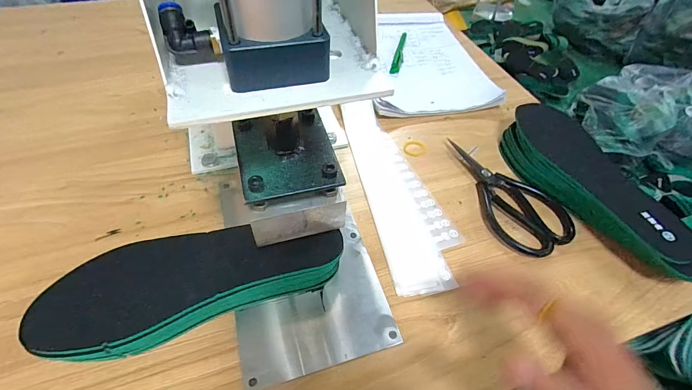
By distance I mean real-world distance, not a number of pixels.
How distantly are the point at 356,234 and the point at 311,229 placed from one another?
9.8 cm

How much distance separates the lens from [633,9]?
211.5cm

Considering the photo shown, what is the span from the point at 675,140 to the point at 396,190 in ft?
5.979

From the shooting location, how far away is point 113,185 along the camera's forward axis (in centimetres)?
41.6

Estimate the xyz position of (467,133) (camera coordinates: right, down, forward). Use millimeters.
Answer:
(179, -91, 504)

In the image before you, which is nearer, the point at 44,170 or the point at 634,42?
the point at 44,170

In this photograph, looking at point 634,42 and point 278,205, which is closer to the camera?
point 278,205

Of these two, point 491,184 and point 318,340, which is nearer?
point 318,340

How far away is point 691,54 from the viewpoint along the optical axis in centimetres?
190.9

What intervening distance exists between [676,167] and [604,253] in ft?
5.639

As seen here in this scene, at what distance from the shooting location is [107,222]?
37.9cm

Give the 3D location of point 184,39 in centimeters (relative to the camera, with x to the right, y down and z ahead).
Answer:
(-9.6, -9.2, 20.3)

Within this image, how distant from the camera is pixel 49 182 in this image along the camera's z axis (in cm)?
41.5

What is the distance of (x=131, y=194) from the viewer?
40.5 cm

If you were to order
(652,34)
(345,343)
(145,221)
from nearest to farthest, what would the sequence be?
(345,343) < (145,221) < (652,34)

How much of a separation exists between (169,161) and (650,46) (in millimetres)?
2771

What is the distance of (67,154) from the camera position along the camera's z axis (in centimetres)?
45.0

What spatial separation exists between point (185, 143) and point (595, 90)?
1.815 metres

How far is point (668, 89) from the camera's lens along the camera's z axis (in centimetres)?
176.8

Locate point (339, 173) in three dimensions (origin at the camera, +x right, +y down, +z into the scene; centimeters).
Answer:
(-0.5, -1.7, 26.9)

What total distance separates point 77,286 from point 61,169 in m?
0.225

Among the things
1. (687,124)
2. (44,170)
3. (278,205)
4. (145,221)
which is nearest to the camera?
(278,205)

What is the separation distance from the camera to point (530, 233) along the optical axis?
396mm
